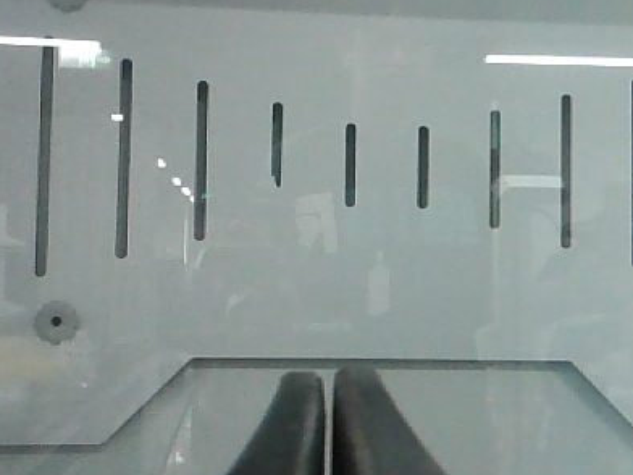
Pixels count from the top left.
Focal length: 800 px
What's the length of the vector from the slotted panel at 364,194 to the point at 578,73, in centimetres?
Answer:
34.5 cm
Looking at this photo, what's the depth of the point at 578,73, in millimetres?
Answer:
1097 mm
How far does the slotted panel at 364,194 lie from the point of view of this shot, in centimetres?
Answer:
105.8 cm
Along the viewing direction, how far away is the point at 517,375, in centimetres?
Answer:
108.6 cm
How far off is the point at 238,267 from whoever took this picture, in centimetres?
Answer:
103.7 cm
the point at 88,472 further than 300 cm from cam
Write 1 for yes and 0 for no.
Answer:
0
